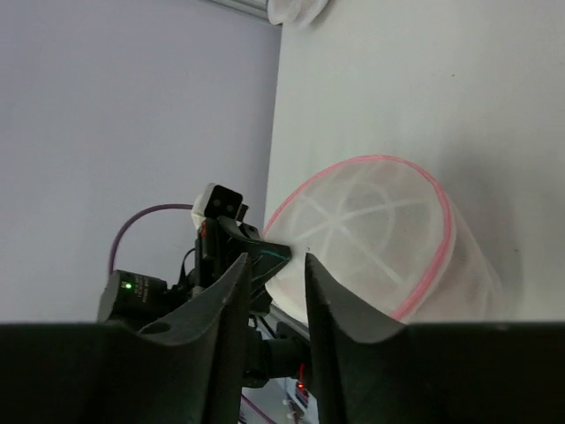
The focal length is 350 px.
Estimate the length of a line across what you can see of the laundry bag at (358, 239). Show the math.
Actual size: about 17.7 cm
Edges: (283, 242), (471, 236)
Size in pixels = sqrt((471 - 283)^2 + (242 - 236)^2) = 188 px
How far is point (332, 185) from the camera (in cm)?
31.2
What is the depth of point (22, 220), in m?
0.71
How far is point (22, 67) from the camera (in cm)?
70.8
